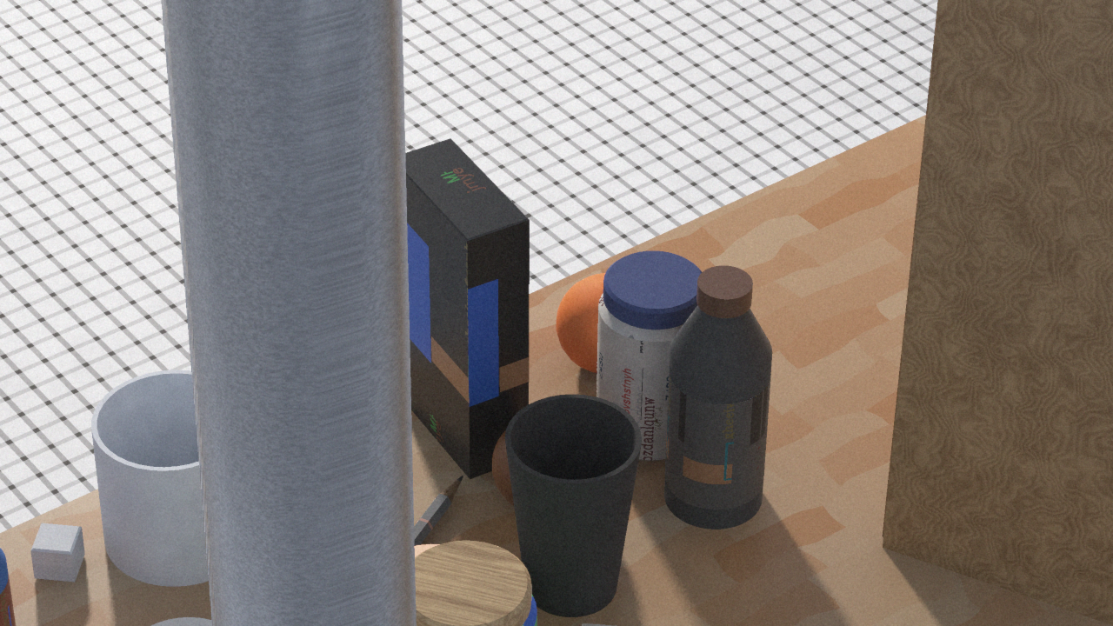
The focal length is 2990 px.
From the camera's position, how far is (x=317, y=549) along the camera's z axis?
40.47 inches

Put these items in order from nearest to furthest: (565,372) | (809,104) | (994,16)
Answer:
(994,16) → (565,372) → (809,104)

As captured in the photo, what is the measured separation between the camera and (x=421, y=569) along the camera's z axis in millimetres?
1464

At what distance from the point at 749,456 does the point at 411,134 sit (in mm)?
1966

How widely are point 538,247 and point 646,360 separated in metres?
1.735

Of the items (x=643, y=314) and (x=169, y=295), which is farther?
(x=169, y=295)

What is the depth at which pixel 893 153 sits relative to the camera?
1983 millimetres

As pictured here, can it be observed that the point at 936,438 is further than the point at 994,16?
Yes

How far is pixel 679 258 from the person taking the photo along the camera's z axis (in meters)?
1.702

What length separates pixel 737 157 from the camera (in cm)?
355.6

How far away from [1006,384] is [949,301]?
0.183ft

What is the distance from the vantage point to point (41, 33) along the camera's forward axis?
375.4cm

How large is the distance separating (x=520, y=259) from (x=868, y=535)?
254 millimetres

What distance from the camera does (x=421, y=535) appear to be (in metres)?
1.674

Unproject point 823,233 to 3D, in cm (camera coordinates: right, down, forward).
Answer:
(17.0, -5.1, 191.3)

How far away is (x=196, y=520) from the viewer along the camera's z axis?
162.5 cm

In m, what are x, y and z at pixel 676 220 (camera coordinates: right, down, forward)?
(0.138, -0.107, 3.457)

